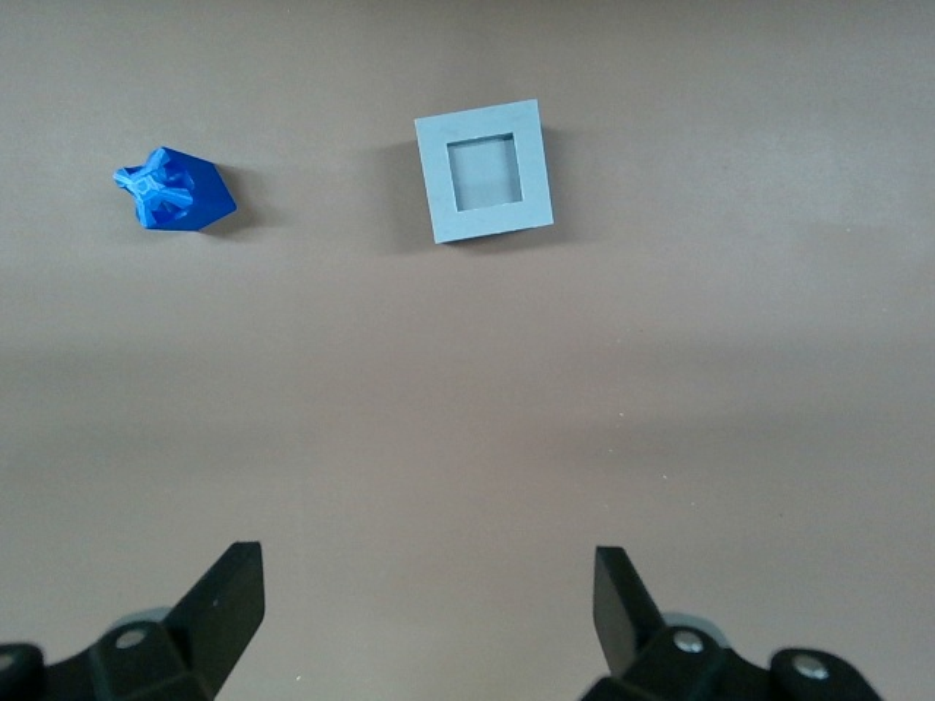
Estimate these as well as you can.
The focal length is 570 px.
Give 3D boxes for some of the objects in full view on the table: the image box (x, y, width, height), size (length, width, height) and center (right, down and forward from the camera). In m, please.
1. blue plastic block: [114, 148, 123, 83]; [0.052, 0.049, 0.090]; [-0.221, -0.122, 0.444] m

